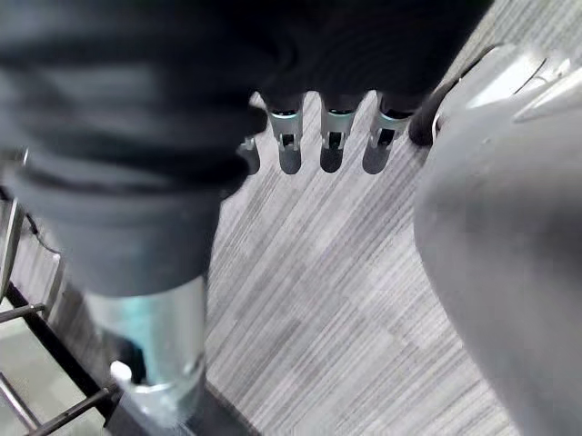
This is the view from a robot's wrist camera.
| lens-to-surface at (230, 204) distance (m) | 0.72 |
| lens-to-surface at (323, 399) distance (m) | 0.68 |
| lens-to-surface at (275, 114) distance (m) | 0.13 |
